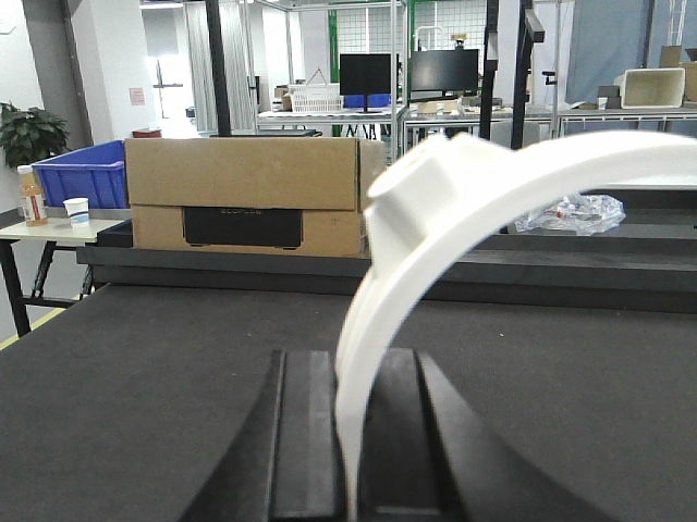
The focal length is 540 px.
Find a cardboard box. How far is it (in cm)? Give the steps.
Position in the image: (214, 195)
Edges: (255, 138), (255, 252)
Size in the image = 252 - 138 = 114 px
Actual size ~ 21.6 cm
Depth = focal length * actual size / size in the image = 540 * 21.6 / 114 = 102.3 cm
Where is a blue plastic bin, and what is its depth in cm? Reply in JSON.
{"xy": [90, 173], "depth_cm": 168.1}
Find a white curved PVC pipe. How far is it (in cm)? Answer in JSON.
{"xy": [453, 190], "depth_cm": 8.5}
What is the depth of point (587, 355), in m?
0.77
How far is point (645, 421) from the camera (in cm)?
63.0
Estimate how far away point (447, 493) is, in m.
0.07
